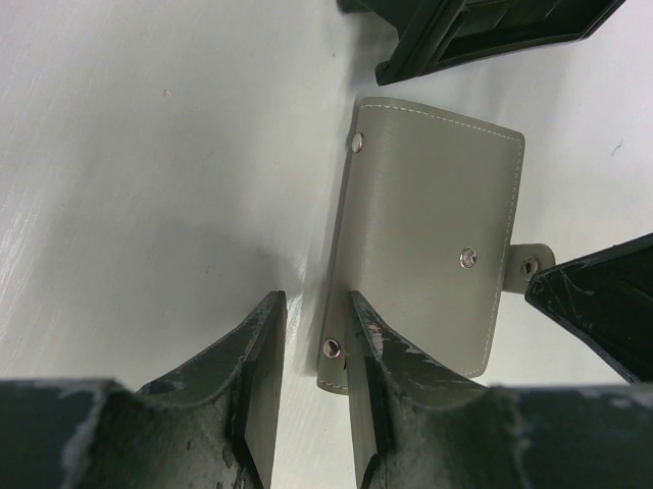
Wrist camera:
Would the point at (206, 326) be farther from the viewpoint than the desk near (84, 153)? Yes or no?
yes
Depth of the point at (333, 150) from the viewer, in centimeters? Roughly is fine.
16 cm
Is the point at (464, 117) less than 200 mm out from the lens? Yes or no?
yes
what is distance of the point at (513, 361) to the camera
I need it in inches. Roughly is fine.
10 in
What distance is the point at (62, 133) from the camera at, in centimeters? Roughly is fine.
11 cm
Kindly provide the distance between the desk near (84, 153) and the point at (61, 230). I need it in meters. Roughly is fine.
0.02 m
